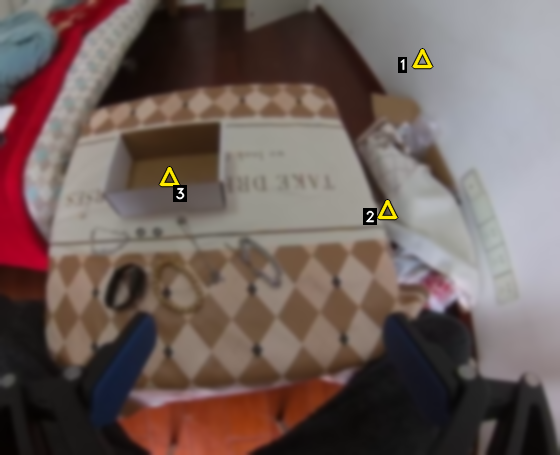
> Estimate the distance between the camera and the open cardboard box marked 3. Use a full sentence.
Along the camera's viewing axis, the open cardboard box marked 3 is 428mm out.
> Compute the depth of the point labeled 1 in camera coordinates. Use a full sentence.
The camera sees the point labeled 1 at a depth of 858mm.
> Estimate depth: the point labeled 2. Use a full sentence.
In camera coordinates, the point labeled 2 has a depth of 817mm.
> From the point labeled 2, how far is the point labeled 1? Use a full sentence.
The 3D distance between the point labeled 2 and the point labeled 1 comes to 708mm.
